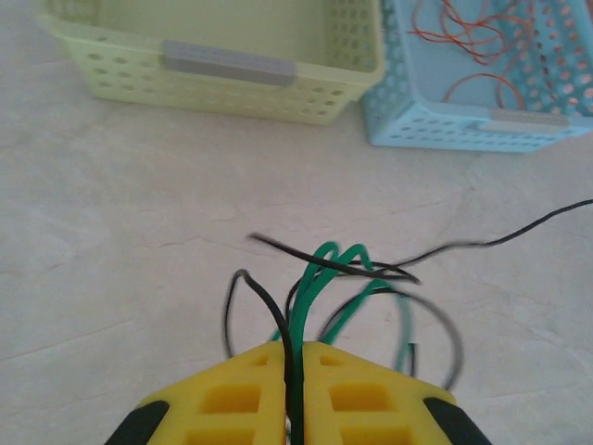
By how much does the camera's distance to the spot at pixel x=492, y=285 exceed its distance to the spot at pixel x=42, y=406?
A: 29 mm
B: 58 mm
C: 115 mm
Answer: C
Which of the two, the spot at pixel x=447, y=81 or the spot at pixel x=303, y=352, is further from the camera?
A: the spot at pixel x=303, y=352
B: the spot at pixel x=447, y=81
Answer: B
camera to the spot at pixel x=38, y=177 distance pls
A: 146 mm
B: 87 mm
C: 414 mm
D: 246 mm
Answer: D
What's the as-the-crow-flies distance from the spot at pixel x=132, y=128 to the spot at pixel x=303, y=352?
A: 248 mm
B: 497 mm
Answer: A
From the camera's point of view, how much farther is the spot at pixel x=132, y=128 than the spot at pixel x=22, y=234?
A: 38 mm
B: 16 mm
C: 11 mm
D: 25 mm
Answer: A
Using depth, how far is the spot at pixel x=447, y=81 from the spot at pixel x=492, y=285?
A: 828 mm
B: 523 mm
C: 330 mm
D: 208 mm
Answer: D
